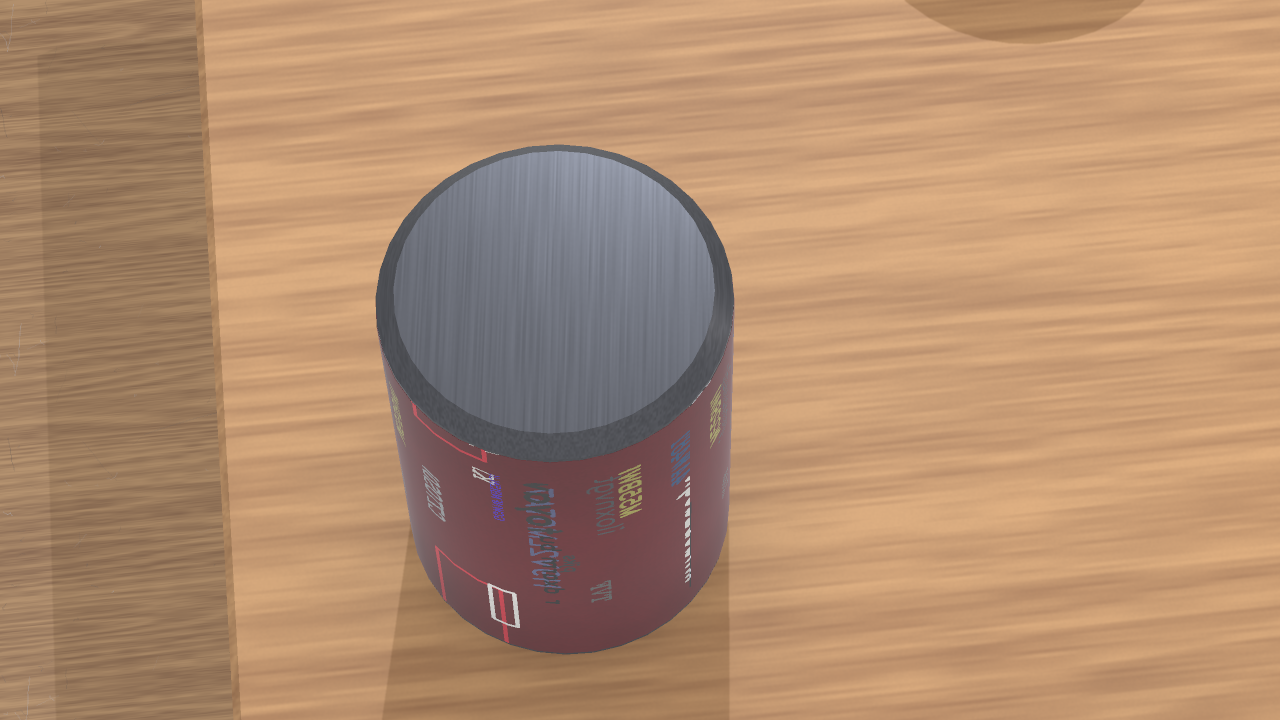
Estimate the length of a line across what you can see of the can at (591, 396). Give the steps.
True size ≈ 7.1 cm
Endpoints: (391, 411), (731, 387)
Apparent size = √((731 - 391)² + (411 - 387)²) = 341 px
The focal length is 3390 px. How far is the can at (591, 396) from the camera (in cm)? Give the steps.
Distance = focal length × true size / apparent size = 3390 × 7.1 / 341 = 70.6 cm
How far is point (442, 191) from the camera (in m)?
0.71
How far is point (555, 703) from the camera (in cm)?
77.1
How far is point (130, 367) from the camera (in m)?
1.67
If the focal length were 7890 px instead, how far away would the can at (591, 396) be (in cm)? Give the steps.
Distance = focal length × true size / apparent size = 7890 × 7.1 / 341 = 164.3 cm
